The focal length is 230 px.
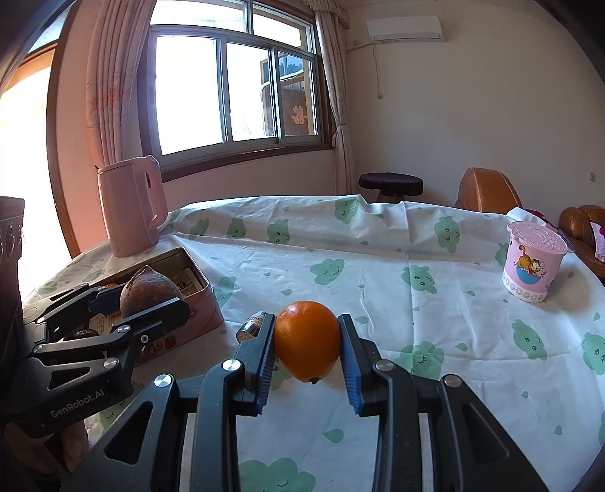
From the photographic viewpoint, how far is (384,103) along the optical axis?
6.282 ft

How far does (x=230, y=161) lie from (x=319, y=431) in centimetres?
153.9

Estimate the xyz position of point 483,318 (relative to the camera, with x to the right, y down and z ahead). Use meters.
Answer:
(0.199, 0.065, 0.197)

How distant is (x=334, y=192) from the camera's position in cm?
238.3

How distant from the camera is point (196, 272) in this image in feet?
1.011

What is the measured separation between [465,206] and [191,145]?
1838 mm

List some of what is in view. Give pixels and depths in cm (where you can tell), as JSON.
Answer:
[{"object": "orange", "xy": [307, 346], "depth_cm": 9.7}, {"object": "tin", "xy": [197, 298], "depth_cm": 20.8}, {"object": "pink cartoon cup", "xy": [533, 260]}]

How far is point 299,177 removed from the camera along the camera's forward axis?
193.1cm

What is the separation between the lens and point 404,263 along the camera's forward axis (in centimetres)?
31.5

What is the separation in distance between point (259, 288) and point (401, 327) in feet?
0.574

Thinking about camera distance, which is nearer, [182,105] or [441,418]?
[441,418]

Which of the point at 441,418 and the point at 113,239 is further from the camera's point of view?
the point at 113,239

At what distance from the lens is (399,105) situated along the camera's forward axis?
183.3cm

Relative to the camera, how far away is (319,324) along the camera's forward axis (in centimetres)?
10.1

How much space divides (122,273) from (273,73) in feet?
6.409

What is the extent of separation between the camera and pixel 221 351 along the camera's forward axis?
20.1 cm

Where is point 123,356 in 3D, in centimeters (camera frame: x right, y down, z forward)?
(-8.6, 4.5, 7.8)

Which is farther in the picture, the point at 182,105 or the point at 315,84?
the point at 315,84
